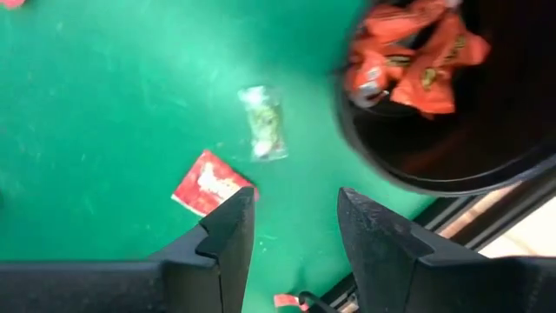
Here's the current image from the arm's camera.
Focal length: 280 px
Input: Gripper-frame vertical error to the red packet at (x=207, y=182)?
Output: down 7.9 cm
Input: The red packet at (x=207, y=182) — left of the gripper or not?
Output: yep
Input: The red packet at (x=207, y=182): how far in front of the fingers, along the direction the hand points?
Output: 17.9 cm
